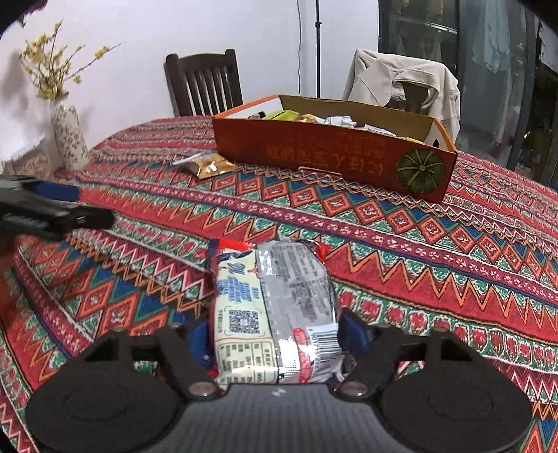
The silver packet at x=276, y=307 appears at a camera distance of 0.121m.
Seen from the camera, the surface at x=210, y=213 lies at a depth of 0.264m.
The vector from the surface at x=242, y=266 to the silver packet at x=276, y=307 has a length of 0.033m.
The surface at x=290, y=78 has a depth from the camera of 1.372m.
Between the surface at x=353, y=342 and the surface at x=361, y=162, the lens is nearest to the surface at x=353, y=342.
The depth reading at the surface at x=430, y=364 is 0.062m.
